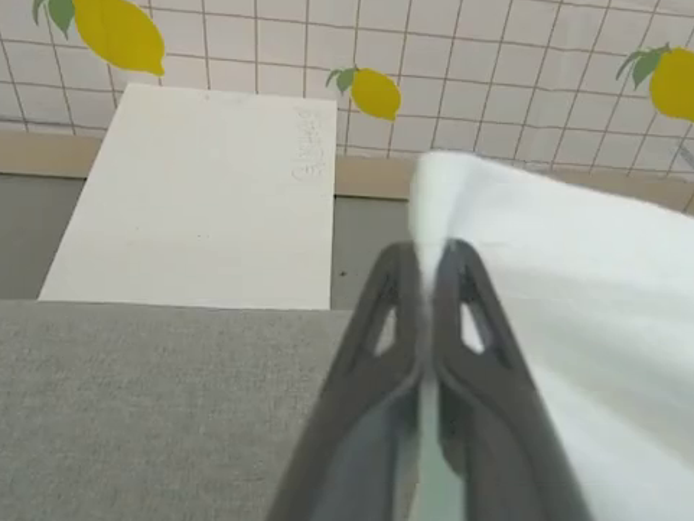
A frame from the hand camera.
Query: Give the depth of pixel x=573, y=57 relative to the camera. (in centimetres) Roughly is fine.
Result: 73cm
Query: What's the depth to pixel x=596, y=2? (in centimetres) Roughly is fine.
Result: 68cm
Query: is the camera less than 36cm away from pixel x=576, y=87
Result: nope
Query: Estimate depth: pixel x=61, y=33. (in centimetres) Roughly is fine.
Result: 72cm
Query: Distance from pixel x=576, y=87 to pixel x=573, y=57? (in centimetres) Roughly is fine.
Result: 4cm
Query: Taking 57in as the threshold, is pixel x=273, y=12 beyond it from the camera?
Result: nope
